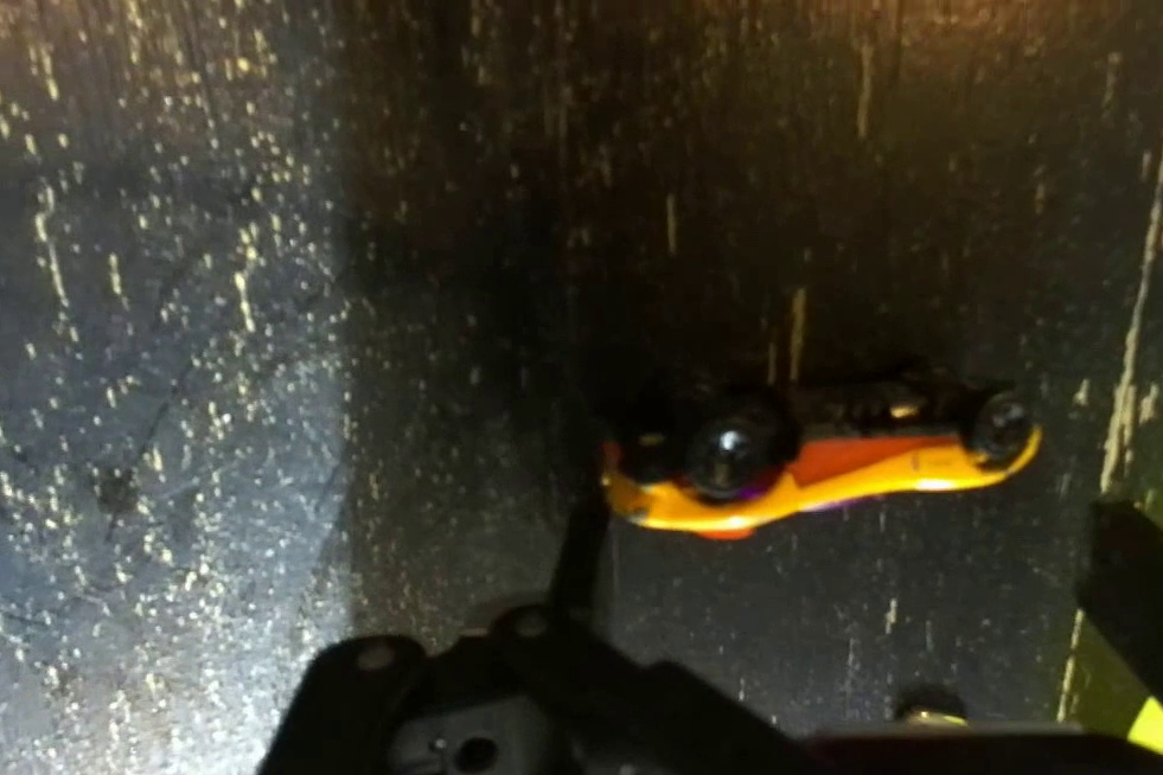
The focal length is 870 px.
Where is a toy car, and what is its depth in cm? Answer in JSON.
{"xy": [748, 458], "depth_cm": 12.9}
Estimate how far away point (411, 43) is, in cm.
12.7
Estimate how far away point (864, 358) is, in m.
0.161
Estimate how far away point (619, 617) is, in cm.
16.8
